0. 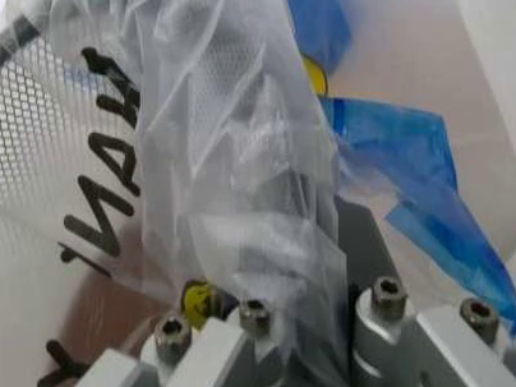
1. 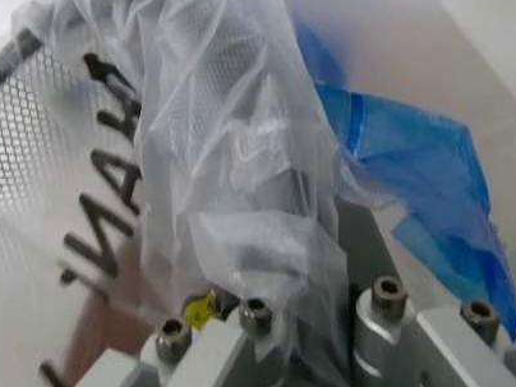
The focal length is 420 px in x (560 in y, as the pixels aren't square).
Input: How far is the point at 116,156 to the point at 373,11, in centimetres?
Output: 17.7 centimeters or so.
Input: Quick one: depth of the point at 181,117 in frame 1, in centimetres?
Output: 12.0 centimeters from the camera.
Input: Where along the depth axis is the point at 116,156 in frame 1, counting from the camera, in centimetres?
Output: Its depth is about 17.8 centimeters.
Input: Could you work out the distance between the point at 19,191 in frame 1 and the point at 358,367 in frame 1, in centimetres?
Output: Around 15.0 centimeters, point to point.
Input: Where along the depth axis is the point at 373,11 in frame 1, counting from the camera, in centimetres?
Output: Estimated at 26.5 centimeters.
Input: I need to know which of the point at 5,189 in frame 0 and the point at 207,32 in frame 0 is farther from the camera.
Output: Farther: the point at 5,189 in frame 0
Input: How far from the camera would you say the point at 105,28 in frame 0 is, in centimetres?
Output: It's roughly 13.4 centimeters from the lens.
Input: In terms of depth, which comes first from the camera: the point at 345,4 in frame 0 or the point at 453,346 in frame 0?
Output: Closer: the point at 453,346 in frame 0
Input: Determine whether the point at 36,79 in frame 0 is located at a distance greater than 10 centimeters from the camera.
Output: Yes.
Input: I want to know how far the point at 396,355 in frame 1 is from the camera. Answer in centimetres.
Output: It's roughly 9.1 centimeters from the lens.
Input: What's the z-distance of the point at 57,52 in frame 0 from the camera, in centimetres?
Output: Somewhere near 15.7 centimeters.
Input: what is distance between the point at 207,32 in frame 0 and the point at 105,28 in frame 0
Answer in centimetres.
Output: I'd say 4.2 centimeters.
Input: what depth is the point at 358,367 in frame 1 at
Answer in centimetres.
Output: It's about 9.8 centimeters away.
